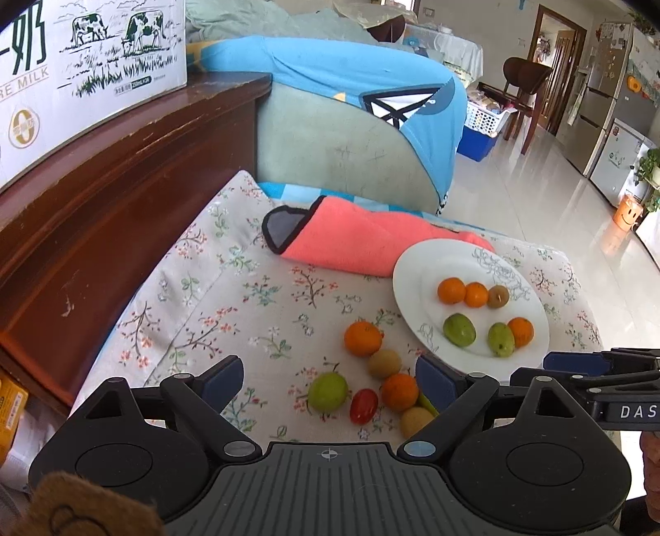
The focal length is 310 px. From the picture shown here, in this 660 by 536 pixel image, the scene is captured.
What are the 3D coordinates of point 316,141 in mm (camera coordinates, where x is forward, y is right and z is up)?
(447, -23, 226)

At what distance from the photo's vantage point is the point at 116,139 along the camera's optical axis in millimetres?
173

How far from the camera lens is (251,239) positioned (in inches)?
14.95

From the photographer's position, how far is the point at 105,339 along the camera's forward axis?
0.227m

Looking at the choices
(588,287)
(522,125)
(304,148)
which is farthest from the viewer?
(522,125)

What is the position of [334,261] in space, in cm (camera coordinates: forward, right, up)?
(34.2, 0.4, 2.6)

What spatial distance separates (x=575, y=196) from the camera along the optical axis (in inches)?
65.42

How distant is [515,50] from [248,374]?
16.567 feet

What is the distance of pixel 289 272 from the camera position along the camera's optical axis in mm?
341

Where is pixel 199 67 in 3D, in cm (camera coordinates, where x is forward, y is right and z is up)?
(38.3, -21.9, 36.3)

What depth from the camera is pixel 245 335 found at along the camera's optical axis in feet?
0.908

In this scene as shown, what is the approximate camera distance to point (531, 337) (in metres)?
0.277

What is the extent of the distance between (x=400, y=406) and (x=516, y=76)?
2.968 meters

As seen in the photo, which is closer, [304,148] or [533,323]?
[533,323]

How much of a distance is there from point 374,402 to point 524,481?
0.196 meters

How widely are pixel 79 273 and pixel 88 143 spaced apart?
4.15 inches

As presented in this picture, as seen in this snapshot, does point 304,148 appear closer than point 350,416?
No

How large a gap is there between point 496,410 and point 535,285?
0.391 metres

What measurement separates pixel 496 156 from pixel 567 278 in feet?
5.988

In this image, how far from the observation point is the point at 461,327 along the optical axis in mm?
269

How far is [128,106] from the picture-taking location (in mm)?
220

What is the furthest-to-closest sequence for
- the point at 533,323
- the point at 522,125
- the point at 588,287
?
the point at 522,125
the point at 588,287
the point at 533,323

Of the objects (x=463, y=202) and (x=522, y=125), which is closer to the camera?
(x=463, y=202)
